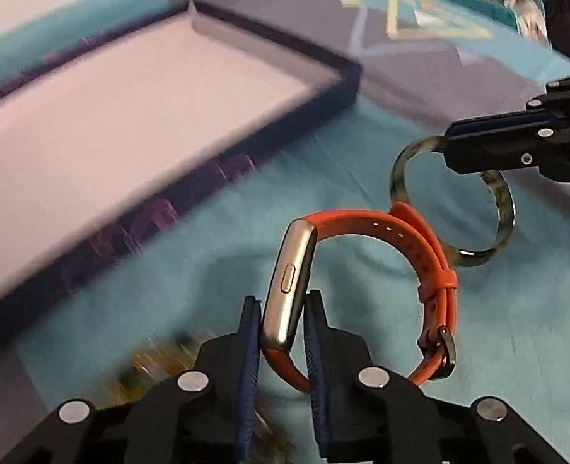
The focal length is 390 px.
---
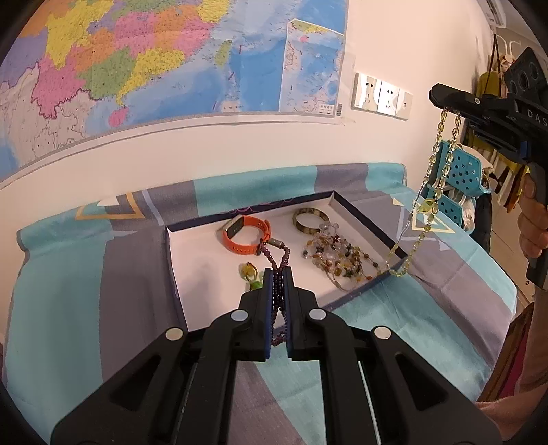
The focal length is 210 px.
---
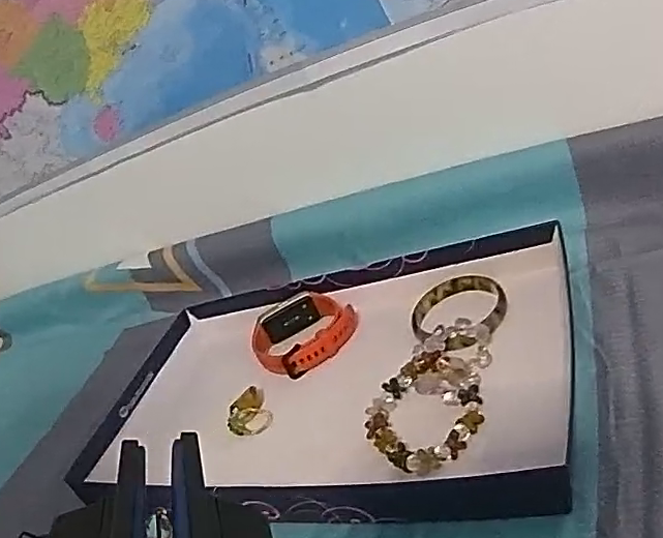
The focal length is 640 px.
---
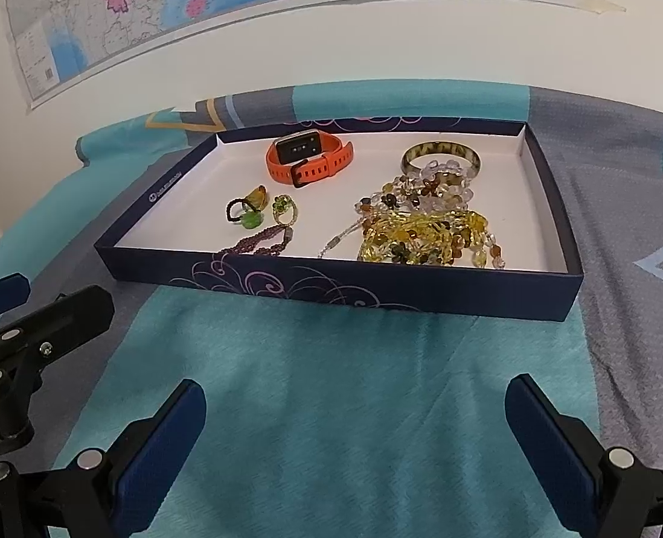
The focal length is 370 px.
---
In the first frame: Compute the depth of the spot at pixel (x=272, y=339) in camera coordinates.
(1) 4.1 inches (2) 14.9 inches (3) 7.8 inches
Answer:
(1) 4.1 inches
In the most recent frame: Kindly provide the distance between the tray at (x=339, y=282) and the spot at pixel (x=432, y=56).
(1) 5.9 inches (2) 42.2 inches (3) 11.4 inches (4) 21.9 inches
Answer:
(3) 11.4 inches
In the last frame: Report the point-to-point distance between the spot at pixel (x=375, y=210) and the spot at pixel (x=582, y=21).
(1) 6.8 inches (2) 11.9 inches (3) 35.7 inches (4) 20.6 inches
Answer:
(2) 11.9 inches
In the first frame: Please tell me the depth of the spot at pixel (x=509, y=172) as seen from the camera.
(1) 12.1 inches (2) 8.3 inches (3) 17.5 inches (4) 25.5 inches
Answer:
(2) 8.3 inches
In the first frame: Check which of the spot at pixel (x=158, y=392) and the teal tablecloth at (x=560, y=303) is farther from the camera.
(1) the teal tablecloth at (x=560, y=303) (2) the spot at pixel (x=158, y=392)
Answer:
(1) the teal tablecloth at (x=560, y=303)
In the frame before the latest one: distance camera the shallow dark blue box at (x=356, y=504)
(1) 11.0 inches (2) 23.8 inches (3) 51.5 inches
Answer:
(1) 11.0 inches
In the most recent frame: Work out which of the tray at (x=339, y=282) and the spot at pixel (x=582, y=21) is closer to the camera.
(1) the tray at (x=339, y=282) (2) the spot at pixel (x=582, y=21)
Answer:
(1) the tray at (x=339, y=282)
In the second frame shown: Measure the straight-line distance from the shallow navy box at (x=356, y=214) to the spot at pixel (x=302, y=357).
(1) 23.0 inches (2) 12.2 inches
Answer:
(2) 12.2 inches
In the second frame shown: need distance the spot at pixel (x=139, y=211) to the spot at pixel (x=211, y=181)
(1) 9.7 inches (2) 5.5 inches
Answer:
(2) 5.5 inches
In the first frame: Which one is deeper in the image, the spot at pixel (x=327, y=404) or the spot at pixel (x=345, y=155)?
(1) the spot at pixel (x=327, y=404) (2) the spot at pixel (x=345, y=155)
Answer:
(2) the spot at pixel (x=345, y=155)
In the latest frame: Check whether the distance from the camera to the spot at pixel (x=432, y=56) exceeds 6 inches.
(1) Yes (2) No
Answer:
(1) Yes
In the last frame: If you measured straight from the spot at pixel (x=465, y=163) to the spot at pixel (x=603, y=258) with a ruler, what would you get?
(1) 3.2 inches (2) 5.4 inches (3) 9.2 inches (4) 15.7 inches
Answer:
(2) 5.4 inches
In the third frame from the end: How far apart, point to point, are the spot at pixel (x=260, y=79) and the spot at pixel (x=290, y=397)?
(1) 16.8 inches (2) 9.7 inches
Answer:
(1) 16.8 inches
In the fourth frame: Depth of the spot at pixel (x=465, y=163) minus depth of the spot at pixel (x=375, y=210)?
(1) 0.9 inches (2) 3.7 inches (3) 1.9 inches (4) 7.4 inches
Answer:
(3) 1.9 inches
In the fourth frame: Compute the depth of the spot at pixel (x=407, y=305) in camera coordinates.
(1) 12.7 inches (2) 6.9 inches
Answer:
(2) 6.9 inches
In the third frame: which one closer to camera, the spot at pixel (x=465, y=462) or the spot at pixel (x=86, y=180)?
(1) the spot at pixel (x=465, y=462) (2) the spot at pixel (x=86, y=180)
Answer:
(1) the spot at pixel (x=465, y=462)
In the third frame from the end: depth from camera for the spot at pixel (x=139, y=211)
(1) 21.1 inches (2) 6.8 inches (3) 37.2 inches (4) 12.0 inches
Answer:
(4) 12.0 inches
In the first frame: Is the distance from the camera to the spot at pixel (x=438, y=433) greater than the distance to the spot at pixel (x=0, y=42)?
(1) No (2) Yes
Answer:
(1) No
